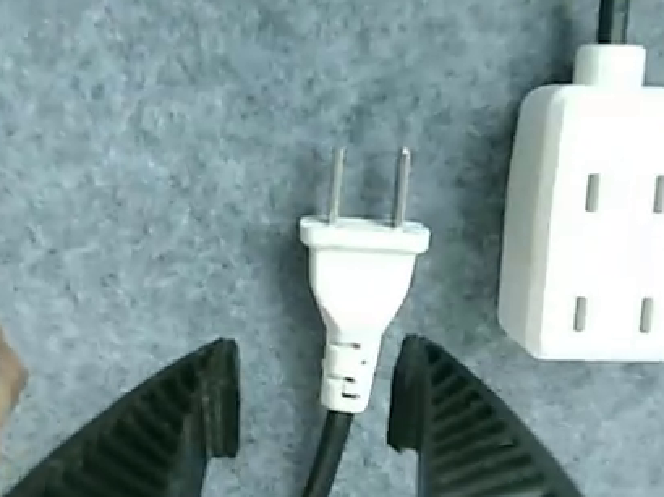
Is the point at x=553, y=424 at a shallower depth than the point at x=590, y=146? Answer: nope
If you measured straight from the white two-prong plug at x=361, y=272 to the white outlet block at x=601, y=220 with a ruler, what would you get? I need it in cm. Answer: Roughly 4.7 cm in a straight line.
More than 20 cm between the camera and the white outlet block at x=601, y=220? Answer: nope
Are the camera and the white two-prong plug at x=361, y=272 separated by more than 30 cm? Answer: nope
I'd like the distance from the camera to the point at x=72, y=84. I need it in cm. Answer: About 15.5 cm.
